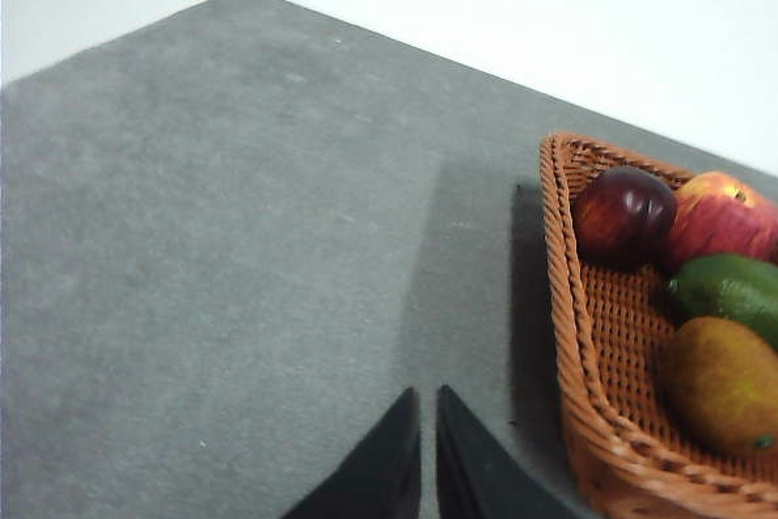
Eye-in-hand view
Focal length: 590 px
Is a small leftward camera yaw a good way to centre the red apple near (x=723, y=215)? Return JSON. -> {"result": "no"}
Gripper shoves the red apple sideways, camera view: which way does it go, left or right? Return JSON. -> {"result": "right"}
